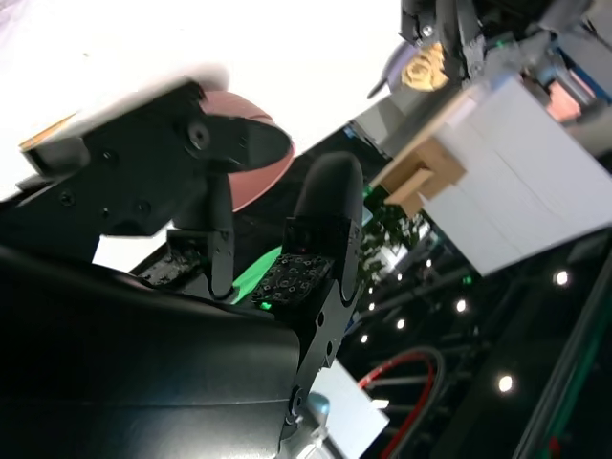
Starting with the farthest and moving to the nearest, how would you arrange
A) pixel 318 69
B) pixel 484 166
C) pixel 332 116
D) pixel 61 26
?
pixel 484 166, pixel 332 116, pixel 318 69, pixel 61 26

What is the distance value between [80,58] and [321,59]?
12.95 inches

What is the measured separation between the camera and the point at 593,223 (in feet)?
7.13

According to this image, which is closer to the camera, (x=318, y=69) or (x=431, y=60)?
(x=318, y=69)

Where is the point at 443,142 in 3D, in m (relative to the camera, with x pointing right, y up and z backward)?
(0.885, 0.594, -2.477)

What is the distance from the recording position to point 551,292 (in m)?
4.23

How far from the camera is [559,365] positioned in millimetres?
2980

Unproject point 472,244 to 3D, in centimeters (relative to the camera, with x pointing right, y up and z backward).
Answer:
(124.0, -9.2, -284.3)

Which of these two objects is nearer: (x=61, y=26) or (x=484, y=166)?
(x=61, y=26)

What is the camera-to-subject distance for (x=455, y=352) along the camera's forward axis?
4.65m

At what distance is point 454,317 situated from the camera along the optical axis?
517.5cm

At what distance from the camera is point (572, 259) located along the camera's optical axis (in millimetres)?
4357

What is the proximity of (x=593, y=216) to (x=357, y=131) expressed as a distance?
5.769ft

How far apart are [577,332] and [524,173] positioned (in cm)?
175.1

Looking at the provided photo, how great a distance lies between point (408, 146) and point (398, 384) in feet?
12.56

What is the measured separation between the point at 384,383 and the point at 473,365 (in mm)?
1428

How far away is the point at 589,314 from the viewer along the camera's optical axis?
317.3 cm

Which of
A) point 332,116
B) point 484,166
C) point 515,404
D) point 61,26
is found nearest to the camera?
point 61,26

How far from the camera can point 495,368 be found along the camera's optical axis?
3969 mm

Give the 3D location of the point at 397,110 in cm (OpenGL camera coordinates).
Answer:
(53.1, 73.1, -226.0)

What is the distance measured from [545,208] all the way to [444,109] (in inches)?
36.95

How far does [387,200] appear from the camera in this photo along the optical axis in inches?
98.95

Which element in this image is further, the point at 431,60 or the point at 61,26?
the point at 431,60
